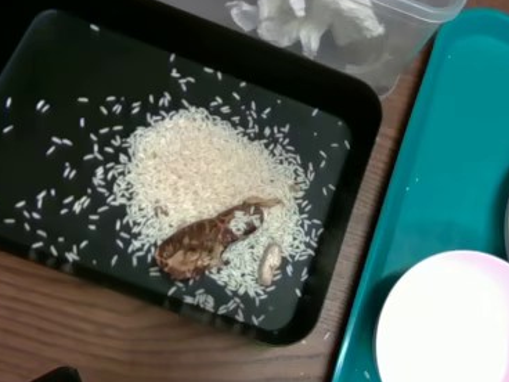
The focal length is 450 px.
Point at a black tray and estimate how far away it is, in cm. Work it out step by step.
Location: (25, 53)
Endpoints: (80, 275), (173, 10)
Apparent size = √((173 − 80)² + (275 − 10)²) = 281 px
True size ≈ 18.5 cm
Distance = focal length × true size / apparent size = 450 × 18.5 / 281 = 29.6 cm
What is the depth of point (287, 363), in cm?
29.6
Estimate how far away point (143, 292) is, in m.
0.290
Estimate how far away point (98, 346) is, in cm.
28.1
